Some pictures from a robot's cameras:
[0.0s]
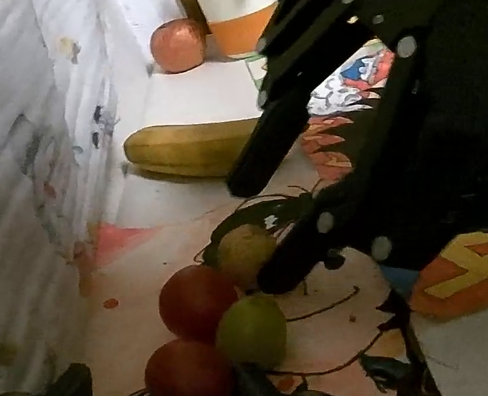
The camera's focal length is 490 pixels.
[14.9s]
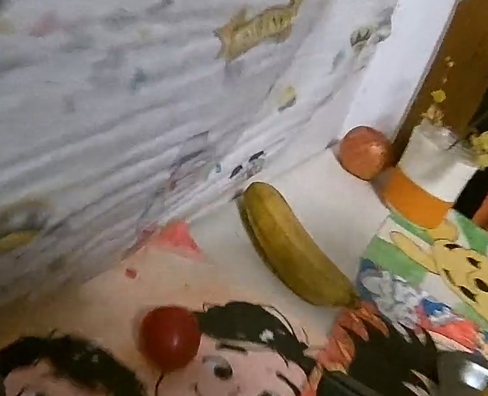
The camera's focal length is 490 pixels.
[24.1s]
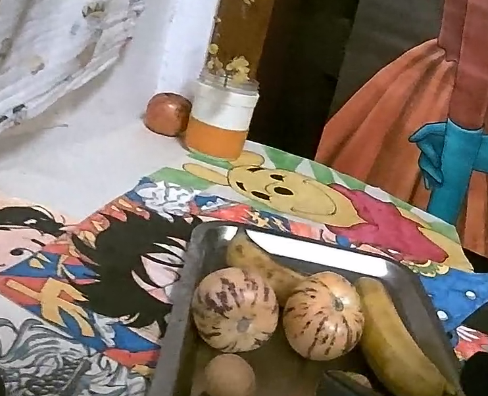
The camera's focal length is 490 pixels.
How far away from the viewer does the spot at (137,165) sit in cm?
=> 53.8 cm, roughly.
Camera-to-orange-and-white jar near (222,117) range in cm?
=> 60.6 cm from the camera.
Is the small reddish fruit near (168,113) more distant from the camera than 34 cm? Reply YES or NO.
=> YES
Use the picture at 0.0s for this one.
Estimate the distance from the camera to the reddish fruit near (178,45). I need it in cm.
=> 51.4 cm, roughly.
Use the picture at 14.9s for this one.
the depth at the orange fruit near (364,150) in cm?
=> Approximately 55.7 cm.
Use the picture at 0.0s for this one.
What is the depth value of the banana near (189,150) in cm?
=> It's 29.1 cm away.
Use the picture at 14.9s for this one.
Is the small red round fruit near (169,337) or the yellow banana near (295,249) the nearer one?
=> It looks like the small red round fruit is nearer.
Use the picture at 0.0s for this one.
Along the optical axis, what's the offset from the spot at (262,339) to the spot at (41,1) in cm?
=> It's 9.7 cm deeper.
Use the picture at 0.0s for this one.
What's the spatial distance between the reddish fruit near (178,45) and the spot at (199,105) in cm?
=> It comes to 12.8 cm.
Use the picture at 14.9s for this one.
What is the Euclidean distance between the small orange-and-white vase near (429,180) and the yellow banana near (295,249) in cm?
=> I get 24.6 cm.
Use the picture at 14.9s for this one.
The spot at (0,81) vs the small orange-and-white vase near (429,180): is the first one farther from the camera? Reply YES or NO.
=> NO
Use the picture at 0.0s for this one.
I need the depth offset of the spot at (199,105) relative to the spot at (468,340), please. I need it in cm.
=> Close to 28.2 cm.
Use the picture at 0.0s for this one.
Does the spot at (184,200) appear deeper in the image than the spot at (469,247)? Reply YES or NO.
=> YES
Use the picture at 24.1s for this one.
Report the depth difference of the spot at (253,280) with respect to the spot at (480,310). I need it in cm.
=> About -14.0 cm.
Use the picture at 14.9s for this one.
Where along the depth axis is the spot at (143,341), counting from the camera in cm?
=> Looks like 22.3 cm.
